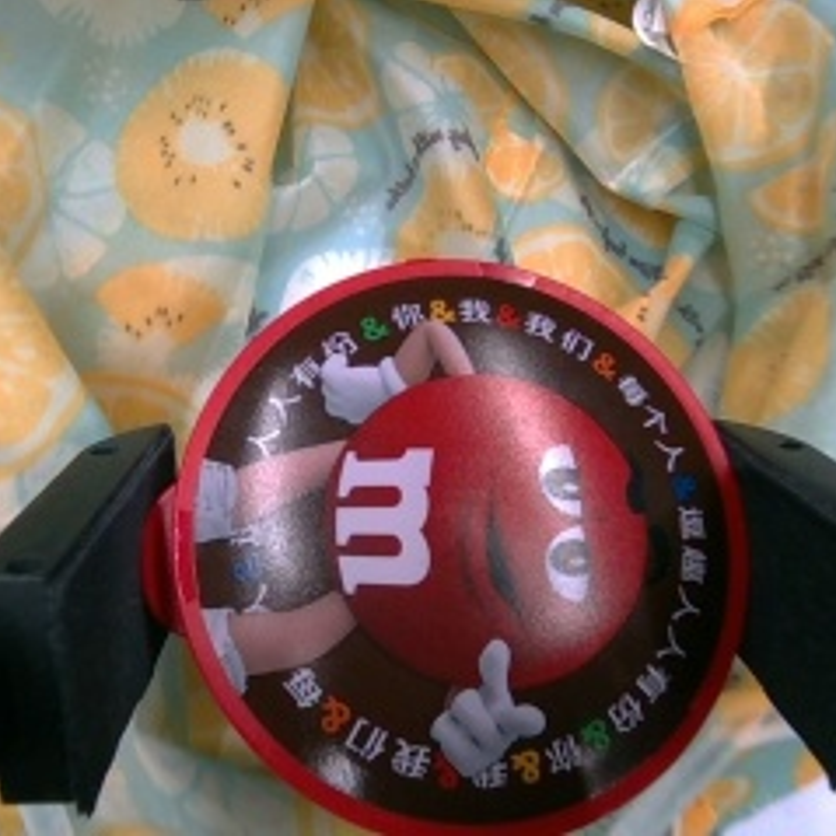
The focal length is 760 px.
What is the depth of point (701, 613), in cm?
8.5
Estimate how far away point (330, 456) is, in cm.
8.6
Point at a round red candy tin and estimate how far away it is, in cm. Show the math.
Position in the image: (449, 550)
Edge pixels: (173, 547), (743, 547)
Size in the image = 743 - 173 = 570 px
True size: about 6.4 cm
Distance from the camera = focal length * true size / size in the image = 760 * 6.4 / 570 = 8.5 cm
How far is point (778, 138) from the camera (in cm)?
18.6
